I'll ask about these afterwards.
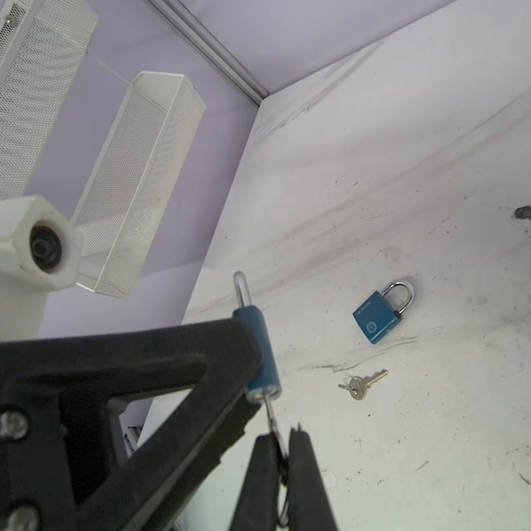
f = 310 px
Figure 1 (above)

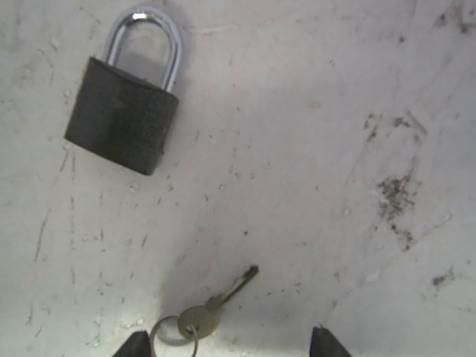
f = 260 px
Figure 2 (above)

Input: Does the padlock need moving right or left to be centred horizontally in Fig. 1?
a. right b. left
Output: b.
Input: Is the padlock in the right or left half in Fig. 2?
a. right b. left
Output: b.
